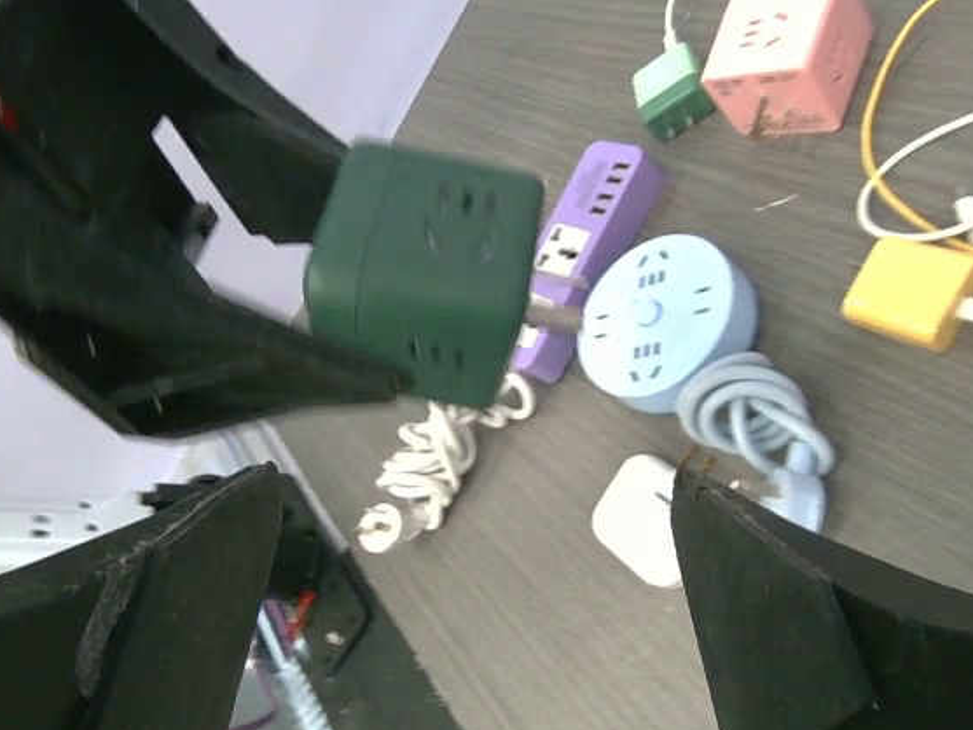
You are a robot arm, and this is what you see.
Input: With a horizontal ruler's zero at the left edge of the photo, which has the larger reading, the pink cube near (788,53) or the purple power strip near (614,185)?
Output: The pink cube.
Input: Seen by the camera, which item is not farther left, the yellow plug near (909,289) or the purple power strip near (614,185)?
Output: The yellow plug.
Input: Suppose two grippers wait at opposite side edges of the image. Which one, left or right, has the shorter reach to the pink cube near (788,53)?
Output: Right.
Input: If the image were rotated by 180 degrees, would the yellow plug near (909,289) lie to the left or right of the dark green adapter near (420,264)?
Output: Left.
